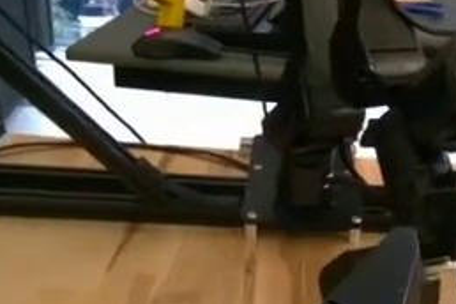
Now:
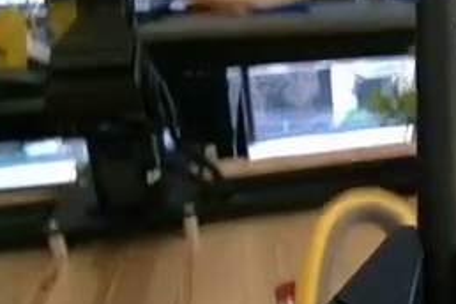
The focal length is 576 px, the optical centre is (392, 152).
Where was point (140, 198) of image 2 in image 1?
[315, 202]
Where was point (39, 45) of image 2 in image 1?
[197, 0]
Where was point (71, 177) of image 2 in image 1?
[235, 149]
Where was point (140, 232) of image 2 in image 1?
[312, 229]
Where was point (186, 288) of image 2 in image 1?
hidden
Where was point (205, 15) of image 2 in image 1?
hidden
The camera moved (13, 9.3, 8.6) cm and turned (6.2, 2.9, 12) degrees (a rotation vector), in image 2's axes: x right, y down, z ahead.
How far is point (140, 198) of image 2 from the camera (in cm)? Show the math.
Match in image 1: (315, 202)
Lens distortion: small
Corrected for the turn = (315, 202) rotated by (-6.2, -2.9, -12) degrees = (303, 284)
Disparity in x = 303 - 140 = 163 px
Pixels from centre = 303 - 392 = -89 px
Depth = (focal length · move right - pixels from centre · move ahead) / disparity = (576 · 13 - (-89) · 8.6) / 163 = (7488 - (-765.4)) / 163 = 8253.4 / 163 = 50.6 cm
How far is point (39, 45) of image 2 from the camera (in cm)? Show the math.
Match in image 1: (197, 0)
Lens distortion: small
Corrected for the turn = (197, 0) rotated by (-6.2, -2.9, -12) degrees = (147, 109)
Disparity in x = 147 - 39 = 108 px
Pixels from centre = 147 - 392 = -245 px
Depth = (focal length · move right - pixels from centre · move ahead) / disparity = (576 · 13 - (-245) · 8.6) / 108 = (7488 - (-2107)) / 108 = 9595 / 108 = 88.8 cm
